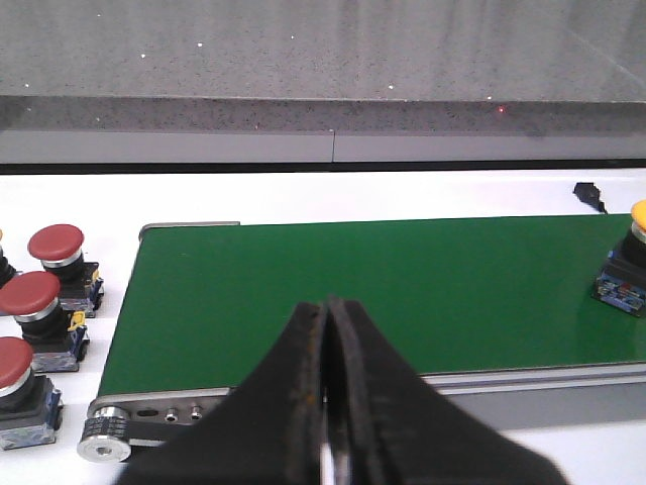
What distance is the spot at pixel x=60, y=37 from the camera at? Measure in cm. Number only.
62.6
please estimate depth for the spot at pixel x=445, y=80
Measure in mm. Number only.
587
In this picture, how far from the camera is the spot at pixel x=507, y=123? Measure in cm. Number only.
57.4
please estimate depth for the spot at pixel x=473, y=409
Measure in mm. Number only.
358
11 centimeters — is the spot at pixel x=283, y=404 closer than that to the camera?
yes
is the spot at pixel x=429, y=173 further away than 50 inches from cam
no
